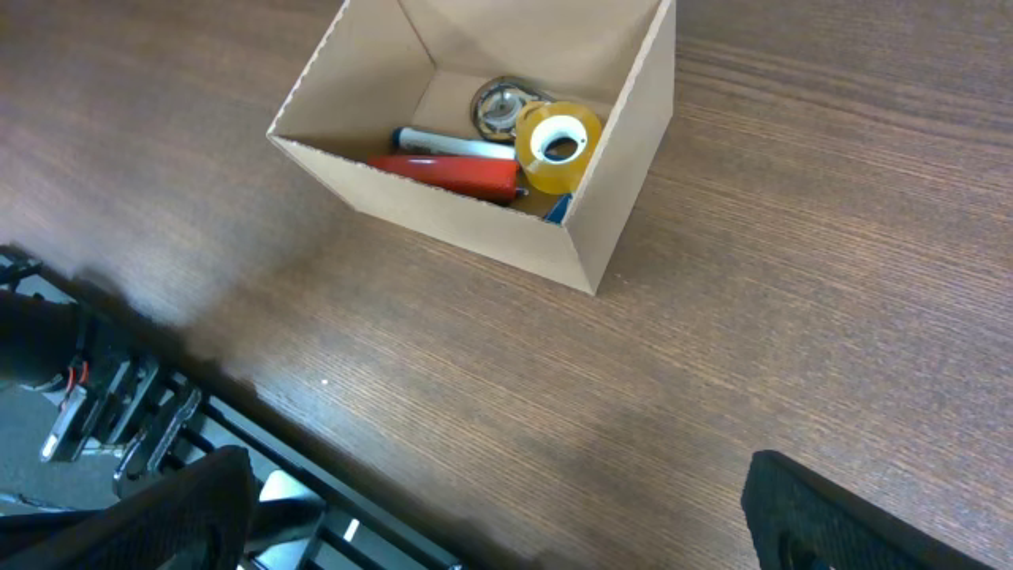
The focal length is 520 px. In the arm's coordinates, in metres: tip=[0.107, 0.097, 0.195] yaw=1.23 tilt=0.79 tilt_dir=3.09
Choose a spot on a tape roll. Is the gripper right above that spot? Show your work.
Tape roll: at (557, 124)
Spot straight below the gripper: (606, 460)
Gap right in the image ≈ -0.016 m
Gap up in the image ≈ 0.198 m
Image right, in the arm's axes = (cos(yaw), sin(yaw)) = (cos(1.23), sin(1.23)) = (0.334, 0.942)
Image up, in the arm's axes = (-sin(yaw), cos(yaw)) = (-0.942, 0.334)
Move = gap right × image right + gap up × image up = -0.016 × (0.334, 0.942) + 0.198 × (-0.942, 0.334) = (-0.192, 0.051) m
Goal = tip + move = (0.107, 0.097) + (-0.192, 0.051) = (-0.085, 0.148) m
Length of the move = √((-0.192)² + 0.051²) = 0.199 m
Lined up (within 0.02 m)? 0.199 ≥ 0.02, so no
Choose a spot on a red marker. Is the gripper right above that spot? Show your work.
Red marker: at (472, 176)
Spot straight below the gripper: (606, 460)
Gap right in the image ≈ -0.072 m
Gap up in the image ≈ 0.169 m
Image right, in the arm's axes = (cos(yaw), sin(yaw)) = (cos(1.23), sin(1.23)) = (0.334, 0.942)
Image up, in the arm's axes = (-sin(yaw), cos(yaw)) = (-0.942, 0.334)
Move = gap right × image right + gap up × image up = -0.072 × (0.334, 0.942) + 0.169 × (-0.942, 0.334) = (-0.183, -0.011) m
Goal = tip + move = (0.107, 0.097) + (-0.183, -0.011) = (-0.076, 0.086) m
Length of the move = √((-0.183)² + (-0.011)²) = 0.183 m
Lined up (within 0.02 m)? 0.183 ≥ 0.02, so no
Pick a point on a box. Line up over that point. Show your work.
Box: at (409, 53)
Spot straight below the gripper: (606, 460)
Gap right in the image ≈ -0.121 m
Gap up in the image ≈ 0.275 m
Image right, in the arm's axes = (cos(yaw), sin(yaw)) = (cos(1.23), sin(1.23)) = (0.334, 0.942)
Image up, in the arm's axes = (-sin(yaw), cos(yaw)) = (-0.942, 0.334)
Move = gap right × image right + gap up × image up = -0.121 × (0.334, 0.942) + 0.275 × (-0.942, 0.334) = (-0.299, -0.022) m
Goal = tip + move = (0.107, 0.097) + (-0.299, -0.022) = (-0.192, 0.075) m
Length of the move = √((-0.299)² + (-0.022)²) = 0.300 m
Lined up before the move (within 0.02 m)? 0.300 ≥ 0.02, so no
